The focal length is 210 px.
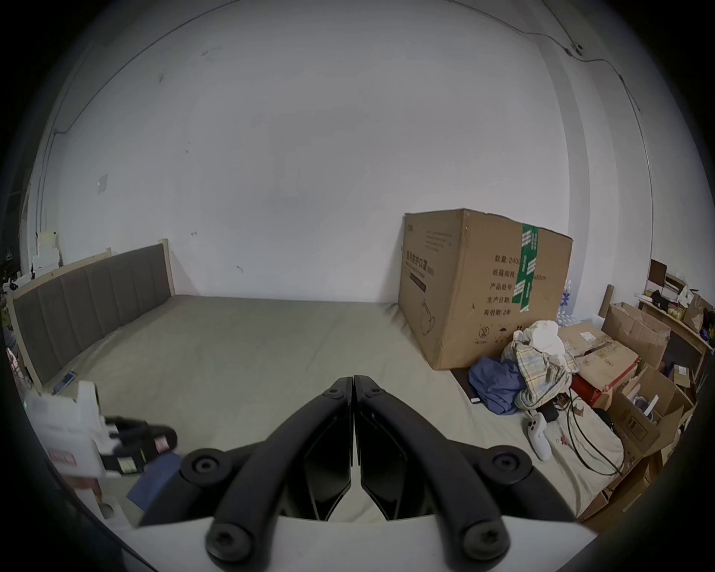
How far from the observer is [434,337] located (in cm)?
65.6

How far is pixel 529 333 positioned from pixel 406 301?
1.962ft

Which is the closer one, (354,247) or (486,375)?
(486,375)

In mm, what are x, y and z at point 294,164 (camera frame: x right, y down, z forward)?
(-332, -642, 966)

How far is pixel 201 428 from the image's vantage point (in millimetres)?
327

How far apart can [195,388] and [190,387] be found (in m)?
0.016

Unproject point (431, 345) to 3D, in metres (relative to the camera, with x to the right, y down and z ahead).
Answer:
(0.249, 0.199, 0.672)

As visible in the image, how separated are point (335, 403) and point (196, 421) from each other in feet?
1.777

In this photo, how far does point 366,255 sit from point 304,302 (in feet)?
1.403

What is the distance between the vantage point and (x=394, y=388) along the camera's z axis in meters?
0.545

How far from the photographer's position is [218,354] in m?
0.608

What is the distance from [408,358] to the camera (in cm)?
68.8

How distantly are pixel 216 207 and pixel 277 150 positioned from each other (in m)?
0.486

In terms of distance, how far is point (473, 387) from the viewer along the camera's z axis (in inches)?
20.98

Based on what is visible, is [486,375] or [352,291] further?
[352,291]

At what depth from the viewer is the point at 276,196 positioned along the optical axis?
3.323ft

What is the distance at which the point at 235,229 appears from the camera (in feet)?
3.440

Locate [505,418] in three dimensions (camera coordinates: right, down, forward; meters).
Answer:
(0.392, 0.348, 0.398)

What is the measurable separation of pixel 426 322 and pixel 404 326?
193 millimetres

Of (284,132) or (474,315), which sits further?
(284,132)

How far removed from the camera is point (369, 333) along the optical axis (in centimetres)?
84.3
